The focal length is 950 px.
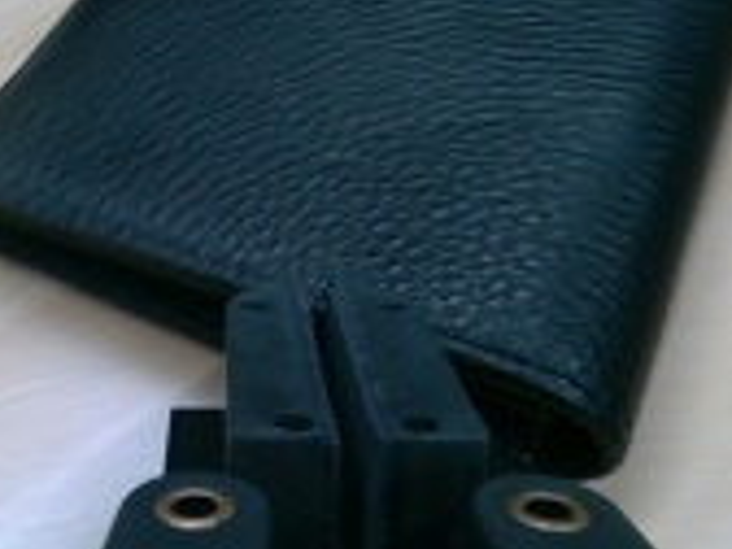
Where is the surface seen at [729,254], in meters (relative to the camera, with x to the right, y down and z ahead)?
(0.050, -0.003, 0.140)

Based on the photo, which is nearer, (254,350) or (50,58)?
(254,350)

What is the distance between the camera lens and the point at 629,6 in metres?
0.14

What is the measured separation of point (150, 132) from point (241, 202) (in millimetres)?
19

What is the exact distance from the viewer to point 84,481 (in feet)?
0.37

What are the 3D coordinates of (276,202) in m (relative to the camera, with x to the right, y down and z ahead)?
(-0.011, -0.008, 0.110)

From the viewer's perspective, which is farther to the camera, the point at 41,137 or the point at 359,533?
the point at 41,137

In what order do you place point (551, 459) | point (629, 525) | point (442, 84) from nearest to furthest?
point (629, 525)
point (551, 459)
point (442, 84)

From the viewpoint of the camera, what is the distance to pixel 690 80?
14.1cm

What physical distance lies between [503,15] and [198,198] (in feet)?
0.17

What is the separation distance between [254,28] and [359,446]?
3.00 inches

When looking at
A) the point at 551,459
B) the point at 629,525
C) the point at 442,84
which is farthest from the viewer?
the point at 442,84

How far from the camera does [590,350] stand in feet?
0.32

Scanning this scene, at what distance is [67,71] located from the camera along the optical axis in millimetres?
130

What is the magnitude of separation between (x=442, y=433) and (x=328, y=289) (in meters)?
0.03

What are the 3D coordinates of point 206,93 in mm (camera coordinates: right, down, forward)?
(-21, -24, 125)

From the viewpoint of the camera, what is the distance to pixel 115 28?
13.7 cm

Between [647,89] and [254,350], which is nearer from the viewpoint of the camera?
[254,350]

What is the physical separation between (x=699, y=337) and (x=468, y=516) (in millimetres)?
70

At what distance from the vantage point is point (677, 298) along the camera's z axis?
0.14 metres

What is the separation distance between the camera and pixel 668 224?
5.06 inches

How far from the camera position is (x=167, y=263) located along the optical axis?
10.5 centimetres
